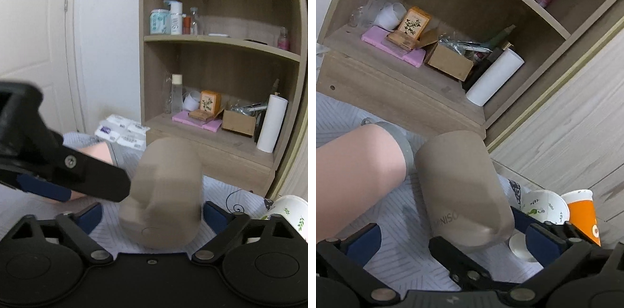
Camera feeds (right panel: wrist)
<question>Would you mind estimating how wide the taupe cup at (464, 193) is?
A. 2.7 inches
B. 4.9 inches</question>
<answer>A. 2.7 inches</answer>
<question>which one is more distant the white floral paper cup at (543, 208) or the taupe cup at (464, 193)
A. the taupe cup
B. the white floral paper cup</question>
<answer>B. the white floral paper cup</answer>
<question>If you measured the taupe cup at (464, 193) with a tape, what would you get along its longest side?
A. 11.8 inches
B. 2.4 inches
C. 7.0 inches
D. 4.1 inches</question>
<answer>D. 4.1 inches</answer>
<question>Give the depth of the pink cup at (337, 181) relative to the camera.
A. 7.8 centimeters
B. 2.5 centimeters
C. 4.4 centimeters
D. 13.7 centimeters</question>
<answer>D. 13.7 centimeters</answer>
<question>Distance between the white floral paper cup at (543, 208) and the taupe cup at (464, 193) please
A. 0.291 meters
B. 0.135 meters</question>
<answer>B. 0.135 meters</answer>
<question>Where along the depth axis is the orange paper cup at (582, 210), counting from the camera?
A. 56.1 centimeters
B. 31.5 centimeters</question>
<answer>B. 31.5 centimeters</answer>
